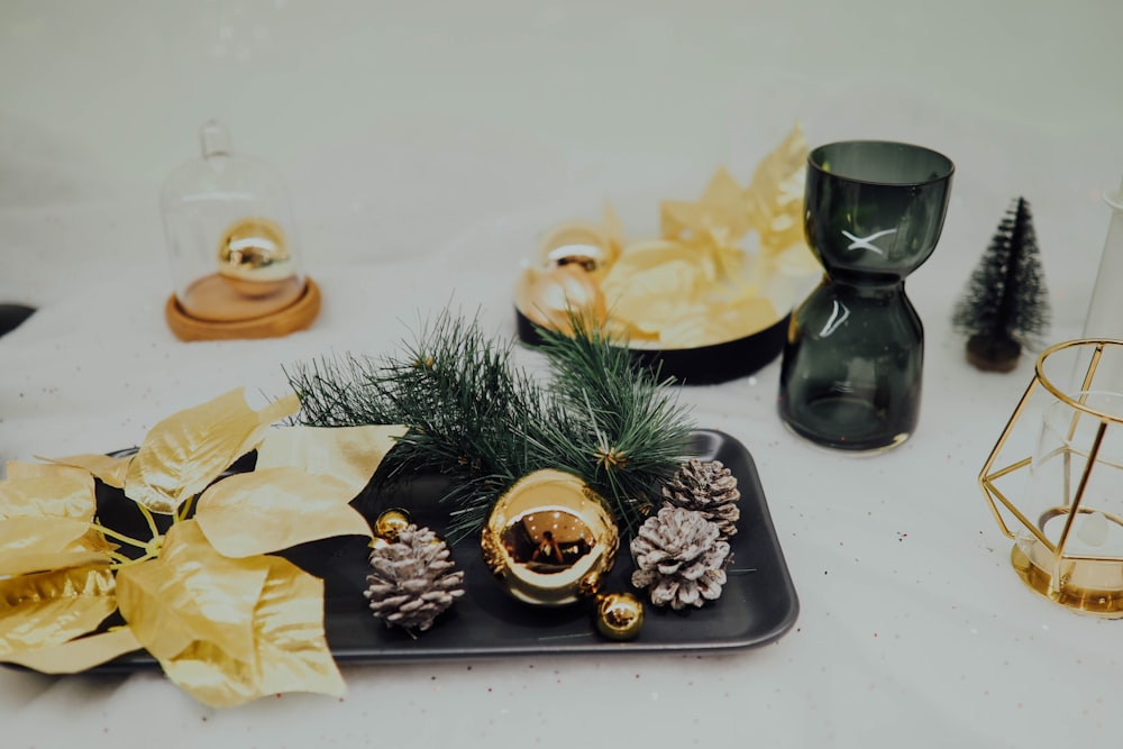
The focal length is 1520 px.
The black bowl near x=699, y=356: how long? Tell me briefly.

That's around 15.5 centimetres.

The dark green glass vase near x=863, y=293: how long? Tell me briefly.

That's around 16.9 centimetres.

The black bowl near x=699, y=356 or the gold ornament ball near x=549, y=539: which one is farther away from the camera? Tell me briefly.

Farther: the black bowl

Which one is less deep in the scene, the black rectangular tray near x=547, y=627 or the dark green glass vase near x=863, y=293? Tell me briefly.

The nearer one is the black rectangular tray.

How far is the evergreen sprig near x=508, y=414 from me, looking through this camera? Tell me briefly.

I'd say 76.8 centimetres.

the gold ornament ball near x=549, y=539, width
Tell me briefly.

I'd say 6.1 centimetres.

